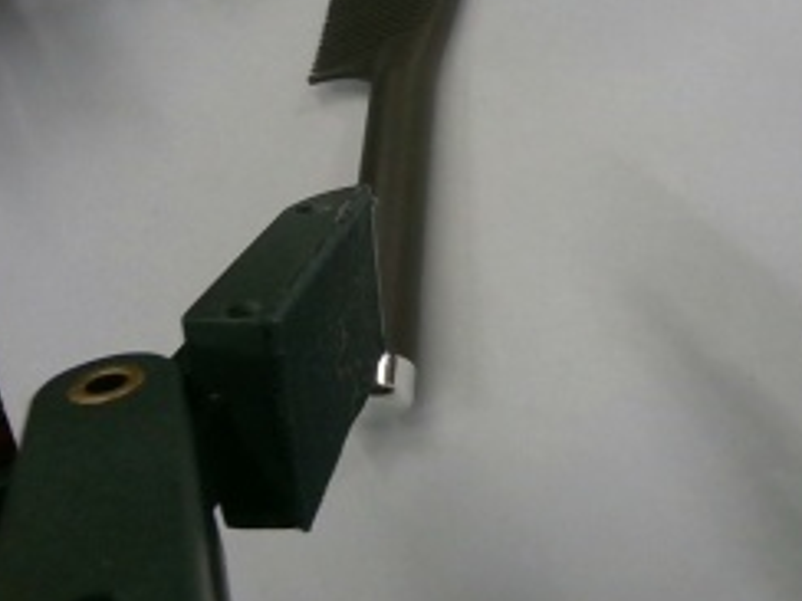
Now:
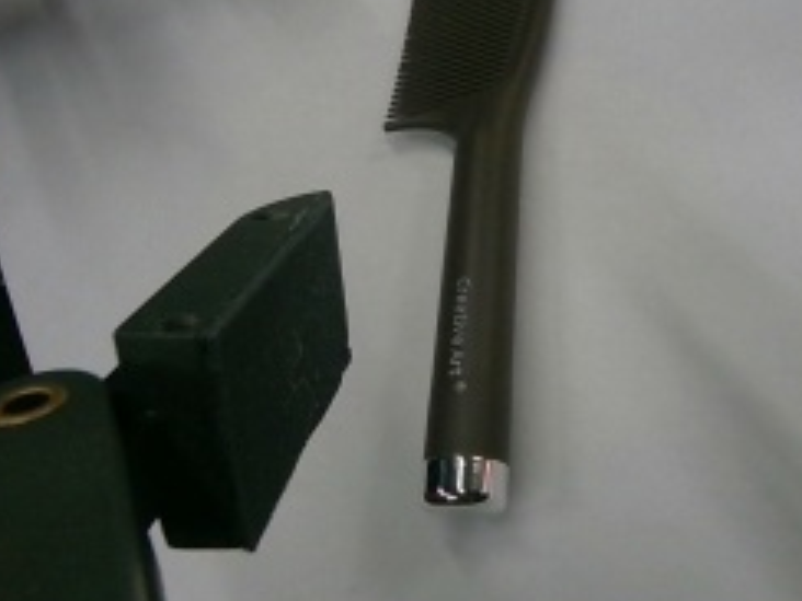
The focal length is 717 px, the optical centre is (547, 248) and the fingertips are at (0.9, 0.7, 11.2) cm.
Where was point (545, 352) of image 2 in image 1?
[456, 268]
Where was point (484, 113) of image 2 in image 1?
[398, 58]
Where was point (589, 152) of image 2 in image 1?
[498, 89]
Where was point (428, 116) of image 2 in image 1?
[348, 66]
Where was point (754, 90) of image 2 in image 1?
[649, 23]
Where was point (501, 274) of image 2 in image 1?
[410, 195]
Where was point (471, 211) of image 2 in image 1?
[381, 142]
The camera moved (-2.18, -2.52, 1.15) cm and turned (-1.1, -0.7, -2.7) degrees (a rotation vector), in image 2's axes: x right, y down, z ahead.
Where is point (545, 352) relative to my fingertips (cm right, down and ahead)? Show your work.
Match in image 1: (456, 268)
Lens distortion: small
With the camera's turn undone = (456, 268) rotated by (1.1, 0.7, 2.7) degrees = (464, 250)
Disparity in y = 250 − 352 = -102 px
Pixels from centre = 250 − 248 = 2 px
Depth = (focal length × move down − pixels from centre × move ahead) ÷ disparity = (717 × (-2.52) − 2 × 1.15) ÷ (-102) = (-1806.84 − 2.3) ÷ (-102) = -1809.14 ÷ (-102) = 17.7 cm
Right of the camera = (x − centre x) × depth ÷ focal length = (545 − 547) × 17.7 ÷ 717 = 0.0 cm
Down from the camera = (y − centre y) × depth ÷ focal length = (352 − 248) × 17.7 ÷ 717 = 2.6 cm
From the fingertips = (right, down, depth) − fingertips = (0.0, 2.6, 17.7) − (0.9, 0.7, 11.2) = (-0.9, 1.9, 6.5) cm
Between the fingers? no
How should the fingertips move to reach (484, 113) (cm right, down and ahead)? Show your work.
Match in image 1: (398, 58)
Lens distortion: small
With the camera's turn undone = (398, 58) rotated by (1.1, 0.7, 2.7) degrees = (416, 37)
Disparity in y = 37 − 113 = -76 px
Pixels from centre = 37 − 248 = -211 px
Depth = (focal length × move down − pixels from centre × move ahead) ÷ disparity = (717 × (-2.52) − (-211) × 1.15) ÷ (-76) = (-1806.84 − (-242.65)) ÷ (-76) = -1564.19 ÷ (-76) = 20.6 cm
Right of the camera = (x − centre x) × depth ÷ focal length = (484 − 547) × 20.6 ÷ 717 = -1.8 cm
Down from the camera = (y − centre y) × depth ÷ focal length = (113 − 248) × 20.6 ÷ 717 = -3.9 cm
From the fingertips = (right, down, depth) − fingertips = (-1.8, -3.9, 20.6) − (0.9, 0.7, 11.2) = (-2.7, -4.6, 9.4) cm
Between the fingers? no
